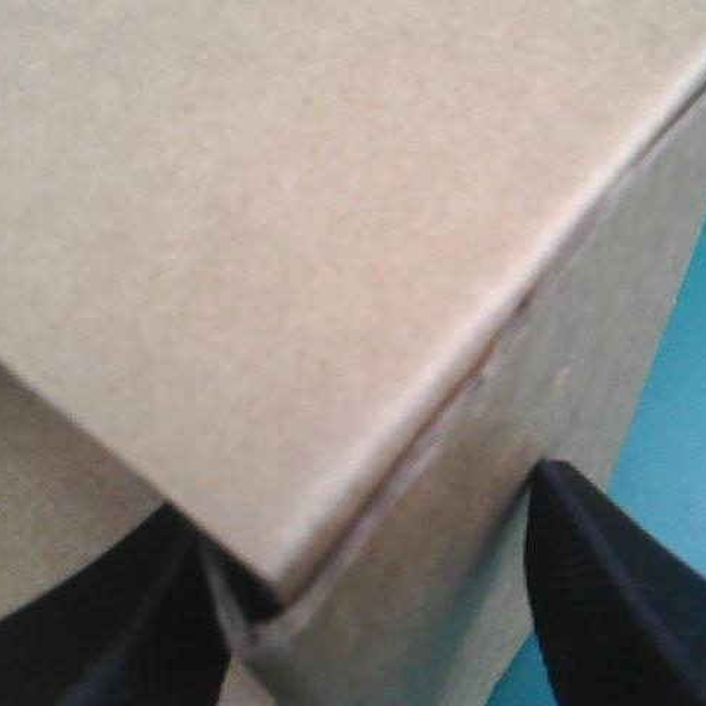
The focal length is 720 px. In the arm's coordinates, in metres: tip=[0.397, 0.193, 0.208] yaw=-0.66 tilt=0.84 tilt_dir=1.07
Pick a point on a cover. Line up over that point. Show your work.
Cover: pixel (340, 221)
Going straight down, the gripper lands at: (390, 510)
Offset right in the picture ~ 0.002 m
Offset up in the picture ~ 0.020 m
Picture right, in the arm's axes = (cos(yaw), sin(yaw)) = (cos(-0.66), sin(-0.66)) = (0.790, -0.613)
Picture up, in the arm's axes = (-sin(yaw), cos(yaw)) = (0.613, 0.790)
Move = offset right * picture right + offset up * picture up = 0.002 * (0.790, -0.613) + 0.020 * (0.613, 0.790) = (0.014, 0.015) m
New position = tip + move = (0.397, 0.193) + (0.014, 0.015) = (0.411, 0.208) m
Distance to move = sqrt(0.014**2 + 0.015**2) = 0.021 m
Lined up before moving (within 0.02 m)? 0.021 >= 0.02, so no
